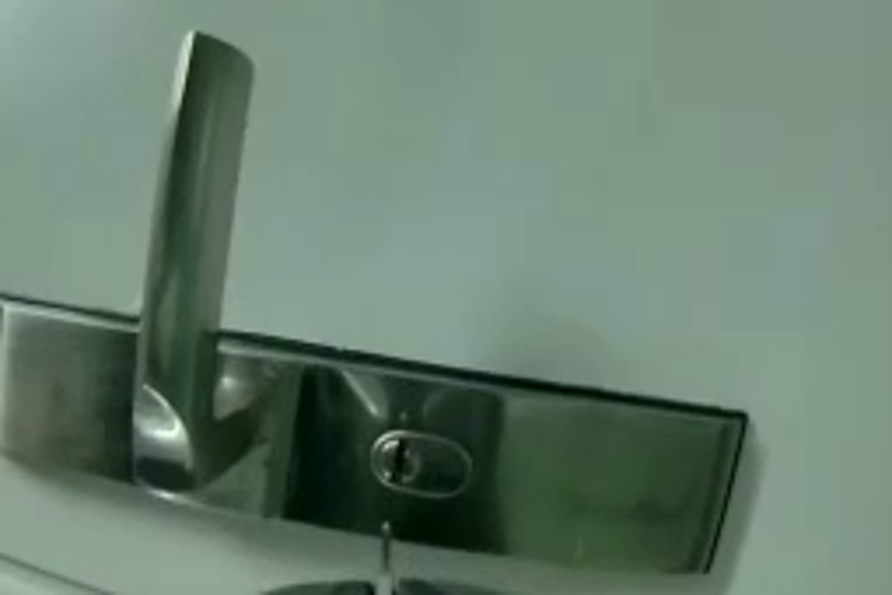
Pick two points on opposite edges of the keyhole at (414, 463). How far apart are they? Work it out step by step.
Real size: about 3.7 cm
Edges: (368, 458), (469, 471)
Apparent size = sqrt((469 - 368)^2 + (471 - 458)^2) = 102 px
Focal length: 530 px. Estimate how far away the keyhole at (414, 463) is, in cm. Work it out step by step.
Depth = focal length * real size / apparent size = 530 * 3.7 / 102 = 19.2 cm
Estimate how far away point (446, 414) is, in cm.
18.7
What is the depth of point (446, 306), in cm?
19.5
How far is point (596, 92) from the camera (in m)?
0.19
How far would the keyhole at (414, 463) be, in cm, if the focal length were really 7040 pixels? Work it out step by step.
Depth = focal length * real size / apparent size = 7040 * 3.7 / 102 = 255.4 cm
